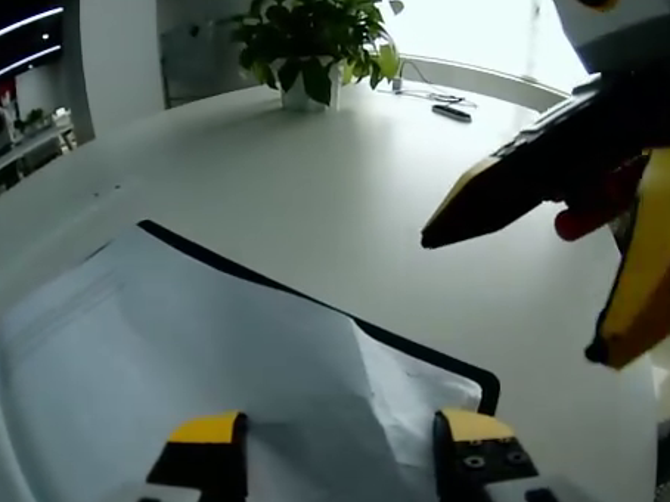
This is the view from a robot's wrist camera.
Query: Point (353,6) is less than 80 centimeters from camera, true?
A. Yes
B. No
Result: A.
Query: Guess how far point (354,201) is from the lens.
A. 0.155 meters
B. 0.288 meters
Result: B.
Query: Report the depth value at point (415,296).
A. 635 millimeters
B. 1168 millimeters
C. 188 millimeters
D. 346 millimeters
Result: C.
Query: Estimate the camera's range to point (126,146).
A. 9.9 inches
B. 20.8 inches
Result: B.
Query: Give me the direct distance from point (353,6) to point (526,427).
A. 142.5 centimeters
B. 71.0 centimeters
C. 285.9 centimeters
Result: B.
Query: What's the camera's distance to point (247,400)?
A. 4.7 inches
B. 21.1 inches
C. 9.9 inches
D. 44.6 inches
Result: A.
